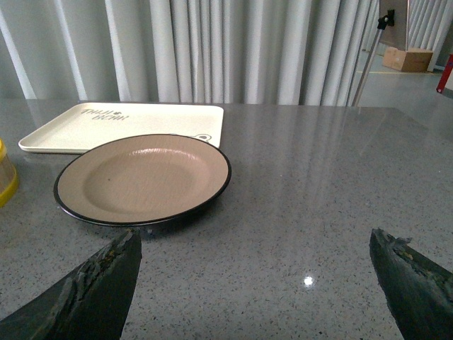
1. Work out how far the round yellow-rimmed wooden steamer basket at [8, 173] is from the camera's viewpoint.
1. 401 millimeters 2. 243 millimeters
1
2. What's the approach distance from the fingertips to the beige plate at [145, 180]?
1. 278 millimeters 2. 447 millimeters 3. 718 millimeters
1
3. Do you need to move left to be aligned with the beige plate at [145, 180]?
1. No 2. Yes
2
4. Is the round yellow-rimmed wooden steamer basket at [8, 173] left or right of the robot hand?
1. left 2. right
1
